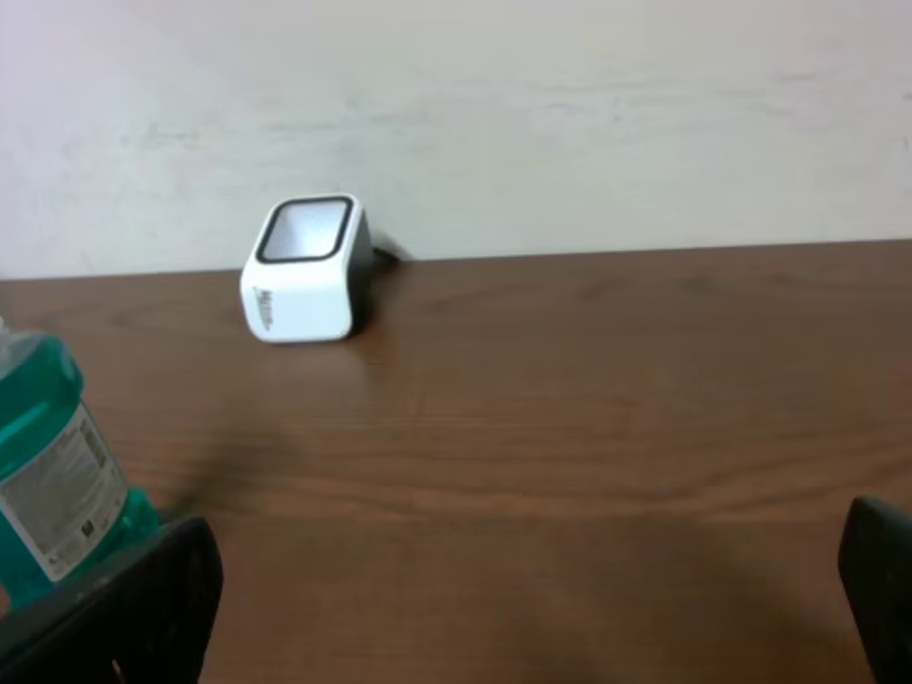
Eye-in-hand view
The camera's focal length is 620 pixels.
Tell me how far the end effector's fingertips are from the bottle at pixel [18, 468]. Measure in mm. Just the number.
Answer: 248
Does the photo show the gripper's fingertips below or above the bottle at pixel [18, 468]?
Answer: below
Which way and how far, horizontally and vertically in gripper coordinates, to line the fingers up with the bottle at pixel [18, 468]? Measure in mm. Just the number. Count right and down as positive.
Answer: (-199, 76)
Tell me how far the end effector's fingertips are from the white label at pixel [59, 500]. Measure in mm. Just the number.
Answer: 258
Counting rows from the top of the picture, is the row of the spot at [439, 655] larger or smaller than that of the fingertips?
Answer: larger
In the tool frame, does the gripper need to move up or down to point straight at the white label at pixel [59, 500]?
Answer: down
